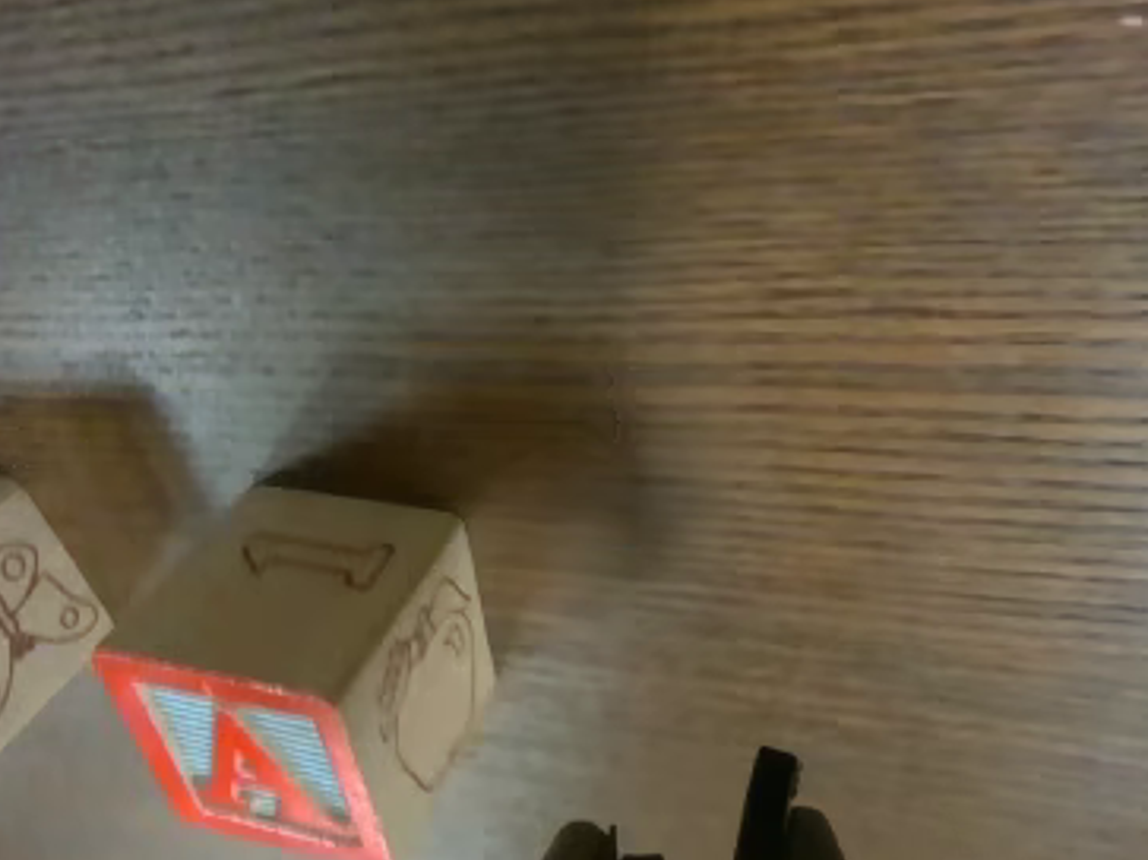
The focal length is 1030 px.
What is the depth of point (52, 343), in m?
0.126
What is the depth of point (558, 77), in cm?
8.8
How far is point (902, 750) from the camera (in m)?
0.124
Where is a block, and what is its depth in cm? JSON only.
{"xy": [295, 665], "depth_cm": 10.1}
